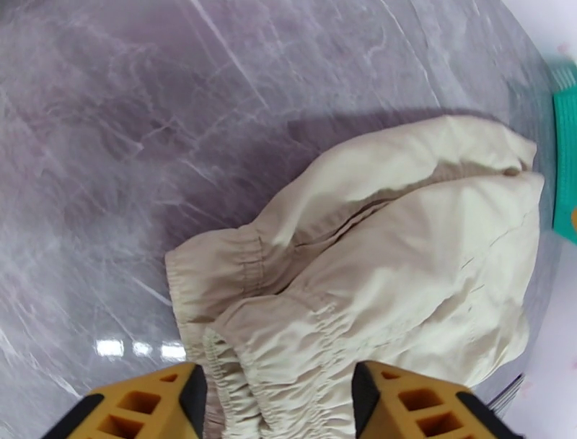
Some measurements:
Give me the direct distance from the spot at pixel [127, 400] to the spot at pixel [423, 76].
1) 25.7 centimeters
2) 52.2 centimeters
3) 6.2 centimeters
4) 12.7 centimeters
1)
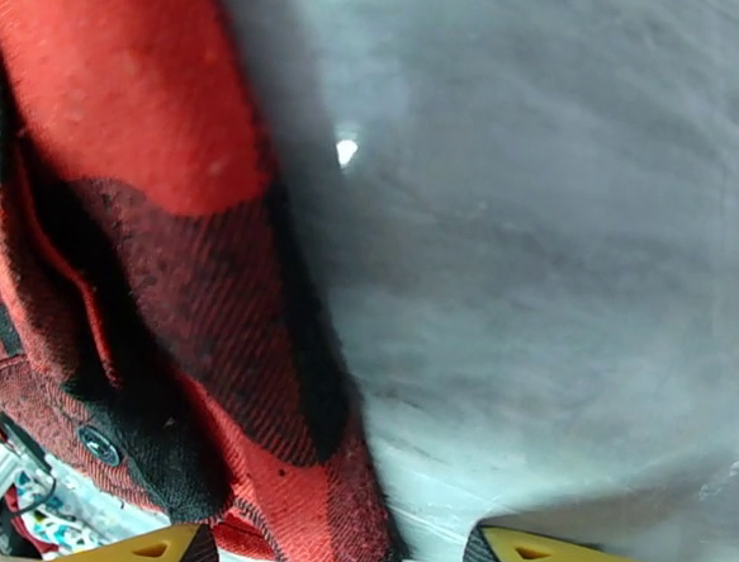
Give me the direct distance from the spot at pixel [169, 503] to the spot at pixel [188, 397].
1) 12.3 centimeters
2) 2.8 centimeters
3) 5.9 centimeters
2)
